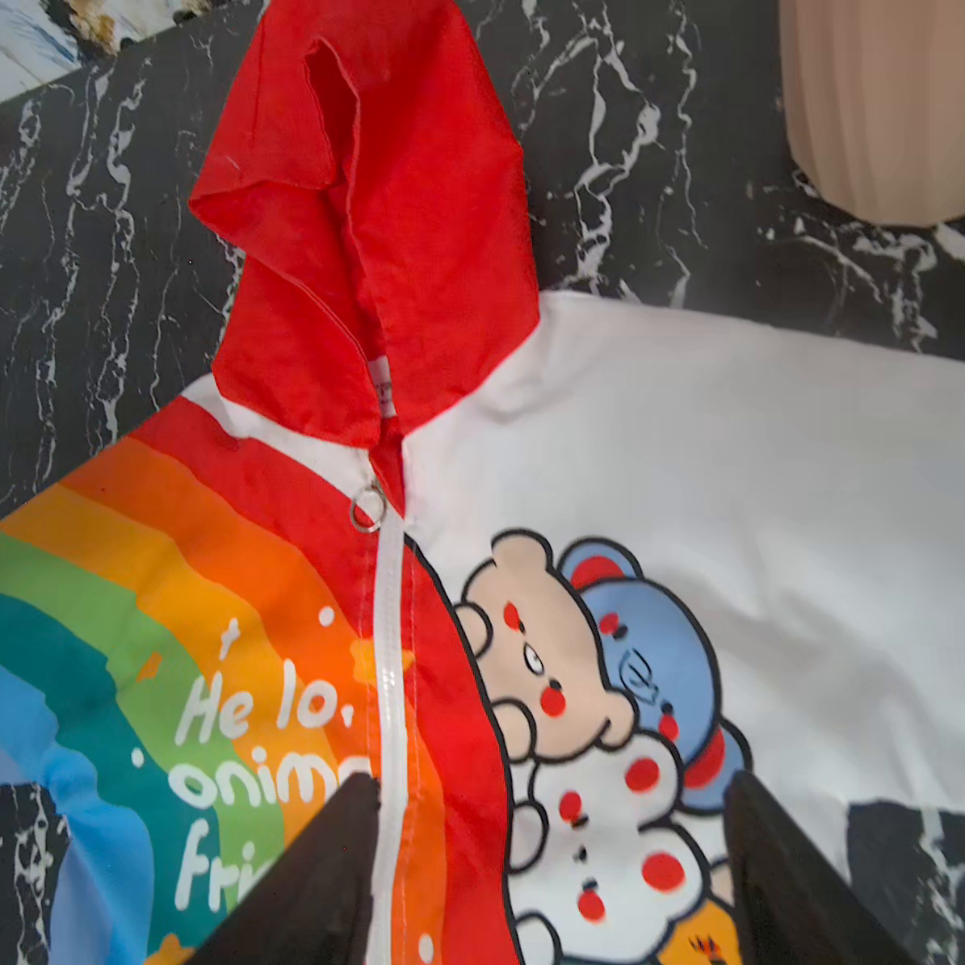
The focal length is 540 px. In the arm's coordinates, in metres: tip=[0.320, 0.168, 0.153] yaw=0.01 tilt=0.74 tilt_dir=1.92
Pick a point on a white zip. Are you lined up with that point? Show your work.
White zip: pixel (389, 553)
Going straight down, the gripper lands at: (652, 704)
Error right in the picture ≈ -0.123 m
Error up in the picture ≈ 0.059 m
Picture right, in the arm's axes = (cos(yaw), sin(yaw)) = (cos(0.01), sin(0.01)) = (1.000, 0.010)
Picture up, in the arm's axes = (-sin(yaw), cos(yaw)) = (-0.010, 1.000)
Move = error right · picture right + error up · picture up = -0.123 · (1.000, 0.010) + 0.059 · (-0.010, 1.000) = (-0.124, 0.058) m
Goal = tip + move = (0.320, 0.168) + (-0.124, 0.058) = (0.196, 0.226) m
Distance to move = √((-0.124)² + 0.058²) = 0.137 m
Lined up (within 0.02 m)? 0.137 ≥ 0.02, so no
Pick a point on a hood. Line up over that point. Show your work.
Hood: pixel (362, 179)
Going straight down, the gripper lands at: (652, 704)
Error right in the picture ≈ -0.124 m
Error up in the picture ≈ 0.220 m
Picture right, in the arm's axes = (cos(yaw), sin(yaw)) = (cos(0.01), sin(0.01)) = (1.000, 0.010)
Picture up, in the arm's axes = (-sin(yaw), cos(yaw)) = (-0.010, 1.000)
Move = error right · picture right + error up · picture up = -0.124 · (1.000, 0.010) + 0.220 · (-0.010, 1.000) = (-0.126, 0.219) m
Goal = tip + move = (0.320, 0.168) + (-0.126, 0.219) = (0.194, 0.387) m
Distance to move = √((-0.126)² + 0.219²) = 0.253 m
Lined up to begin with (within 0.02 m)? 0.253 ≥ 0.02, so no
